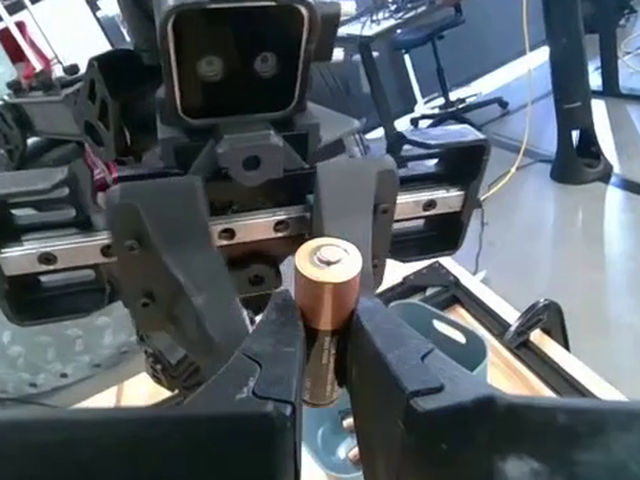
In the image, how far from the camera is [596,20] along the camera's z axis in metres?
2.832

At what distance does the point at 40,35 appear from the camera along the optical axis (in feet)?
6.436

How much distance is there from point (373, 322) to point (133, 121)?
0.196m

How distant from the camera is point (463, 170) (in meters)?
0.182

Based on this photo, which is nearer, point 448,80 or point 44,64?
point 44,64

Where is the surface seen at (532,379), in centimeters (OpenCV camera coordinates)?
(22.2, 14.7, 49.2)

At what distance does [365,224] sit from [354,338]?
60 millimetres

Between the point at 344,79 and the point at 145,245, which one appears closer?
the point at 145,245

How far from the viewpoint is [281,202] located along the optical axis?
166 mm

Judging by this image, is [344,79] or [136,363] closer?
[136,363]

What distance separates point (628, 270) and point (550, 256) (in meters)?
0.262

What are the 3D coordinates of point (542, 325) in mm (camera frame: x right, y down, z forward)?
(247, 96, 524)

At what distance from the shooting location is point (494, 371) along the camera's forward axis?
0.515 meters

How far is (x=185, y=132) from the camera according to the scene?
158mm

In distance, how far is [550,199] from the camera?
2193 millimetres

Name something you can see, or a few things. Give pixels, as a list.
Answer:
- copper band (326, 298)

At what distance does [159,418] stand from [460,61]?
3647 millimetres

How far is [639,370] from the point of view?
1357mm
